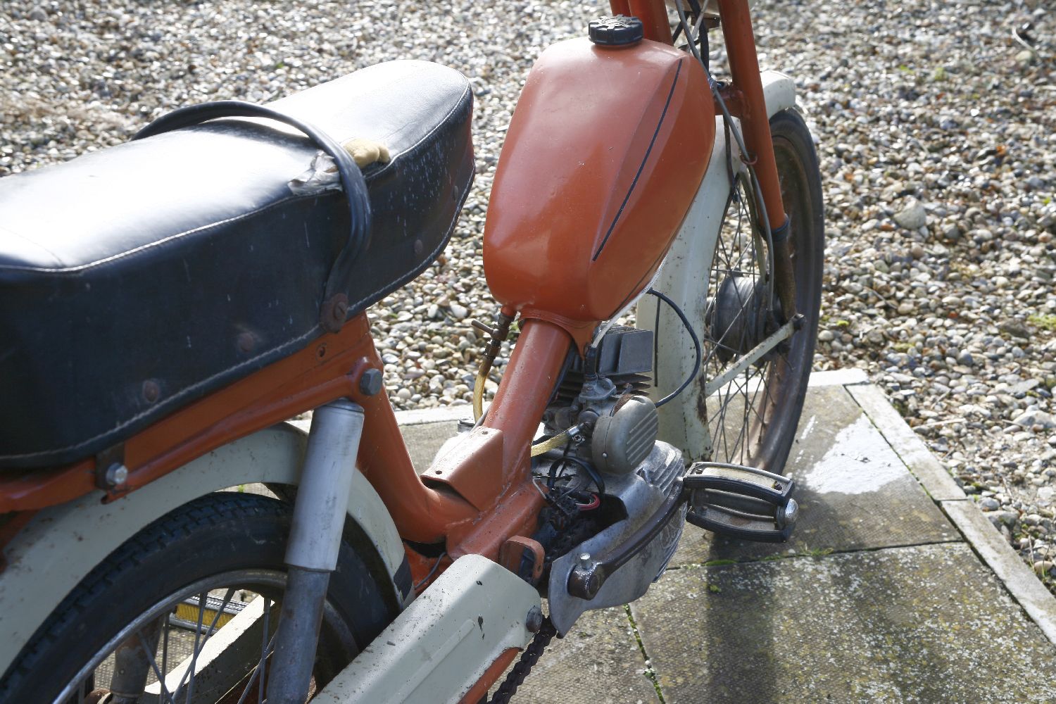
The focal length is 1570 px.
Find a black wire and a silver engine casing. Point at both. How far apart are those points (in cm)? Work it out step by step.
Black wire: pixel (694, 344), depth ≈ 179.9 cm
Silver engine casing: pixel (645, 560), depth ≈ 165.7 cm
Offset across the image ≈ 23.8 cm
Depth offset = 179.9 - 165.7 = 14.2 cm
Total distance = √(offset across the image² + depth offset²) = √(23.8² + 14.2²) = 27.7 cm
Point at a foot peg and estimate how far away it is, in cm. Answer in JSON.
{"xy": [740, 501], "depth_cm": 172.4}
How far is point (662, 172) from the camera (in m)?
1.61
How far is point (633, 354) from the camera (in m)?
1.69
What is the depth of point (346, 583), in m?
1.37
